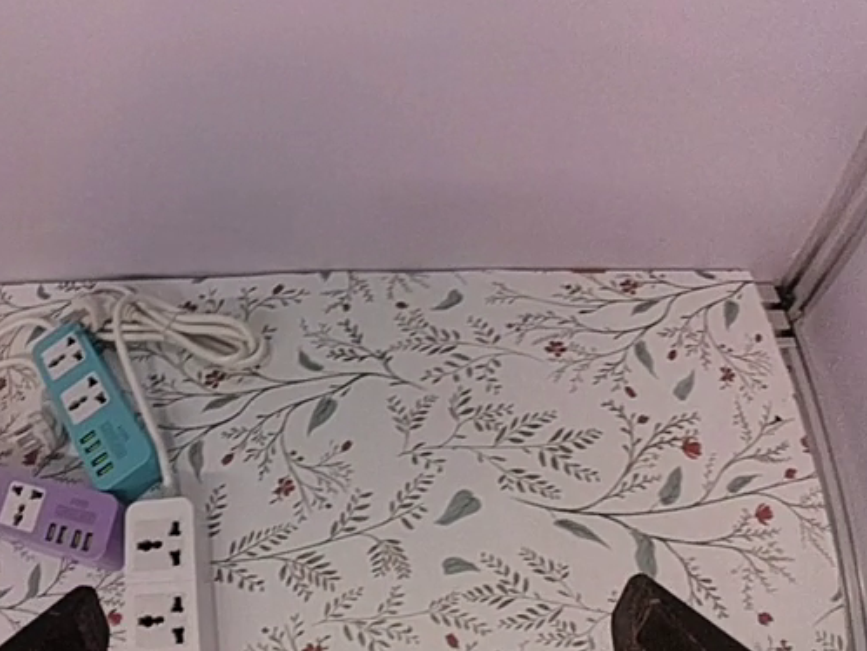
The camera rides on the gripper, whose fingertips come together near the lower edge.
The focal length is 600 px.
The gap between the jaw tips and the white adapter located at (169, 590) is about 28.1cm.
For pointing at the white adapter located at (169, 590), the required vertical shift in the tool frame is down.
